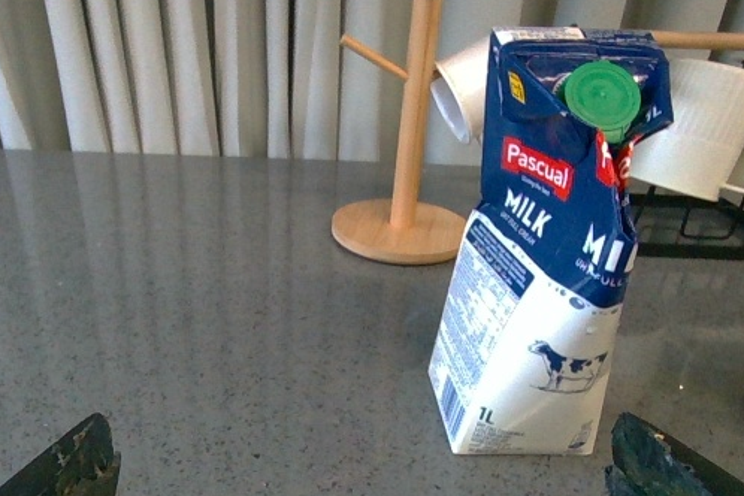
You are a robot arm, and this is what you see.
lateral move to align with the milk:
3.8 in right.
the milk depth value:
9.7 in.
